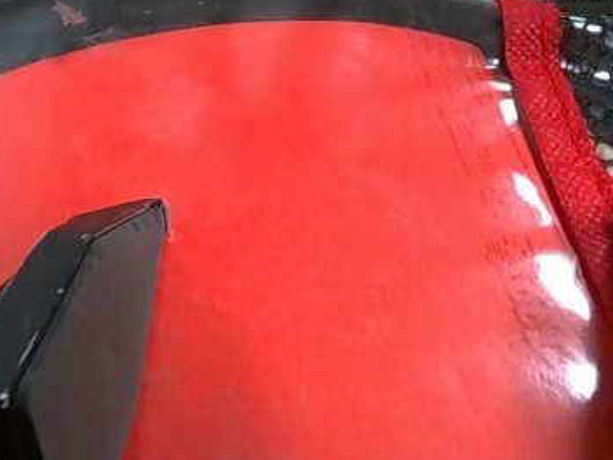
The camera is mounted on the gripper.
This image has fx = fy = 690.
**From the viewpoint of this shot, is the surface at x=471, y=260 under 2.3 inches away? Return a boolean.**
False

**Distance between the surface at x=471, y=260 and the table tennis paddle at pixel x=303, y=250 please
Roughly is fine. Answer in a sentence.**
The surface at x=471, y=260 and the table tennis paddle at pixel x=303, y=250 sit about 1 inch from each other.

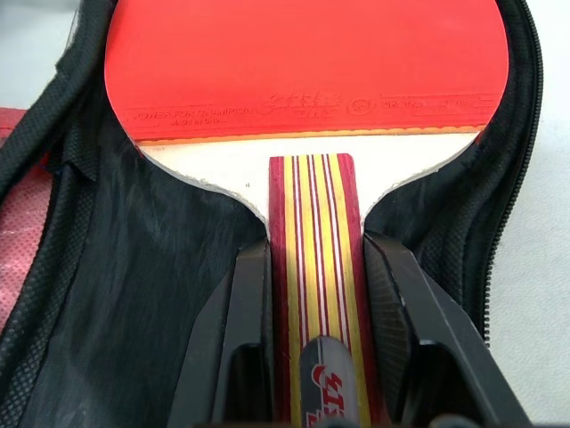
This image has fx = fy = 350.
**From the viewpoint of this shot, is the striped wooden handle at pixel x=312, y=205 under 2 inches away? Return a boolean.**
False

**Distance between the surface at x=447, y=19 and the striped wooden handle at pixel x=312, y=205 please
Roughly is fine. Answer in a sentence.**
The surface at x=447, y=19 and the striped wooden handle at pixel x=312, y=205 sit about 4 inches from each other.

